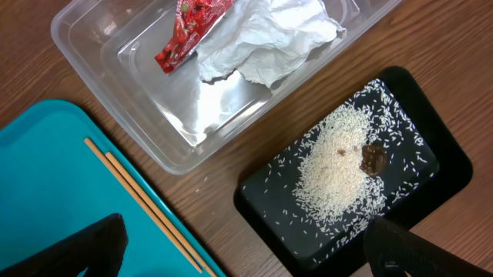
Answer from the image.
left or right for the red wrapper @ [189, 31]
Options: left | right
left
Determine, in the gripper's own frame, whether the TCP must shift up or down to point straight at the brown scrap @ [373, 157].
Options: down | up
down
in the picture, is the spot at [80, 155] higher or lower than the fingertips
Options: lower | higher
higher
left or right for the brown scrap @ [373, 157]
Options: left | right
right
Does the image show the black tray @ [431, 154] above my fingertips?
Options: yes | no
yes
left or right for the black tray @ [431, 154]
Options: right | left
right
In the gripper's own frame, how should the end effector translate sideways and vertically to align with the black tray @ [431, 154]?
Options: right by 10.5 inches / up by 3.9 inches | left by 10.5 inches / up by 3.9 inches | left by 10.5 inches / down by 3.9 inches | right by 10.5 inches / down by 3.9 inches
right by 10.5 inches / down by 3.9 inches
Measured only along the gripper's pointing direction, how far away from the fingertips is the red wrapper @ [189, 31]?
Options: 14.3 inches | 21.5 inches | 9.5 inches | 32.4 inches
9.5 inches
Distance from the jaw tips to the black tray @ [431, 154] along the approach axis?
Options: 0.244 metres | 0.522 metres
0.244 metres
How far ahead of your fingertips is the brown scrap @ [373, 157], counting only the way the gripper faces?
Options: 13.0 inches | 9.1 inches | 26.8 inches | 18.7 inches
9.1 inches
